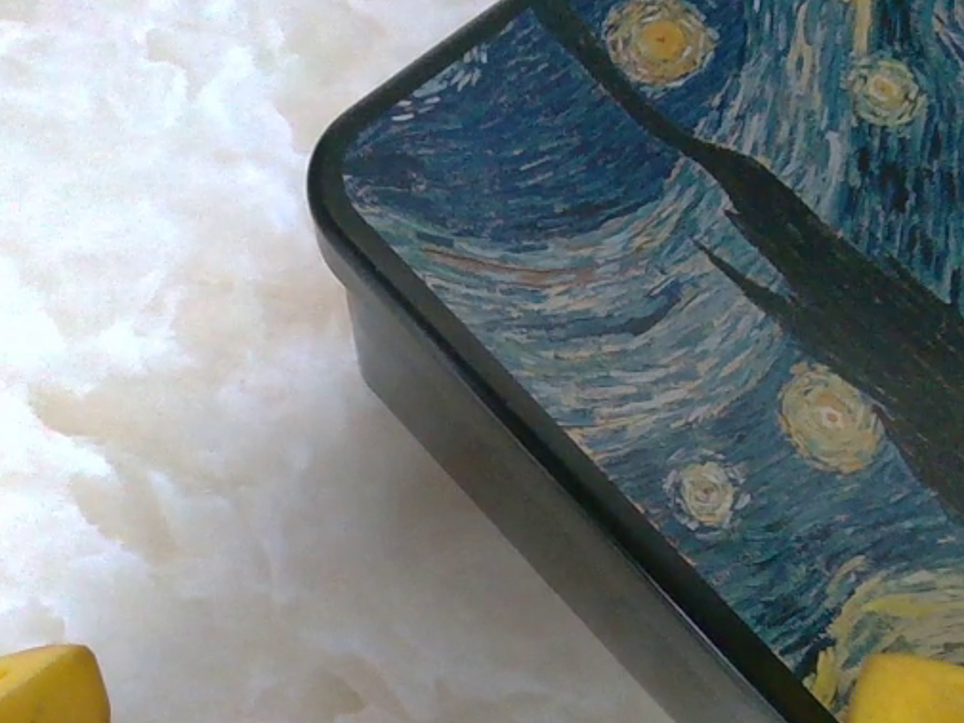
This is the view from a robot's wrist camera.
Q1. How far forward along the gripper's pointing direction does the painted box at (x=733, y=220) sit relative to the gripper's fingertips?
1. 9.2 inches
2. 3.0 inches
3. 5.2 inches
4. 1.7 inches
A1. 4. 1.7 inches

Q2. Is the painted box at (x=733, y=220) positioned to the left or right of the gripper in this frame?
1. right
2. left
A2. 1. right

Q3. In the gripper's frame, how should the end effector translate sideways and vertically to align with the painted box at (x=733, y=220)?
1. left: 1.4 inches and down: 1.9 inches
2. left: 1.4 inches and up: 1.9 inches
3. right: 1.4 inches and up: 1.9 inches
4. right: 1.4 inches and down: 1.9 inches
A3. 3. right: 1.4 inches and up: 1.9 inches

